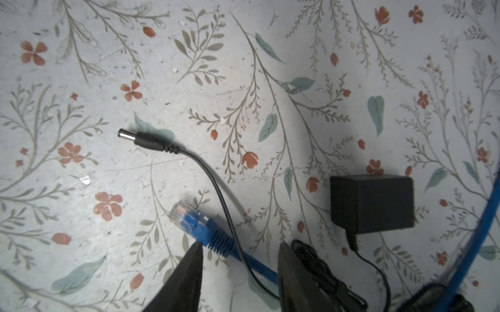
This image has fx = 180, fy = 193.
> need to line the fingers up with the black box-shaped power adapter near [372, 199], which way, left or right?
Right.
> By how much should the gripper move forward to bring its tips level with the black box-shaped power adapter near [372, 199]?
3 centimetres.
